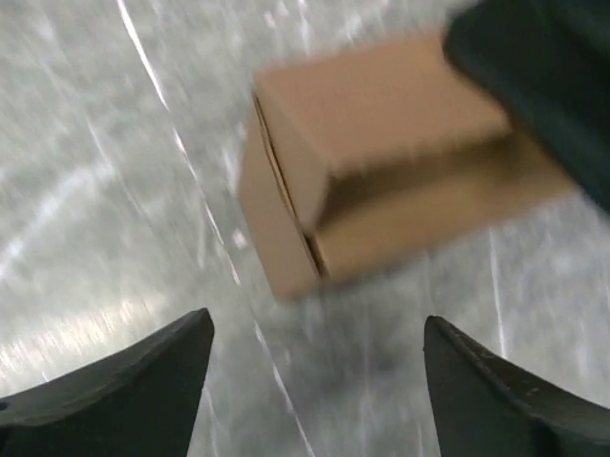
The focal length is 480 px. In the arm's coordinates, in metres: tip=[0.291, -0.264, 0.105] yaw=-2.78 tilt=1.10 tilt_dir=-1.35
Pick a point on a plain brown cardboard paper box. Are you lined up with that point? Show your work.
Plain brown cardboard paper box: pixel (379, 156)
Spot straight below the gripper: (275, 337)
Error right in the picture ≈ 0.006 m
Error up in the picture ≈ 0.039 m
Picture right, in the arm's axes = (cos(yaw), sin(yaw)) = (cos(-2.78), sin(-2.78)) = (-0.935, -0.354)
Picture up, in the arm's axes = (-sin(yaw), cos(yaw)) = (0.354, -0.935)
Move = error right · picture right + error up · picture up = 0.006 · (-0.935, -0.354) + 0.039 · (0.354, -0.935) = (0.008, -0.039) m
Goal = tip + move = (0.291, -0.264) + (0.008, -0.039) = (0.299, -0.303) m
Length of the move = √(0.008² + (-0.039)²) = 0.040 m
Lined up (within 0.02 m)? 0.040 ≥ 0.02, so no
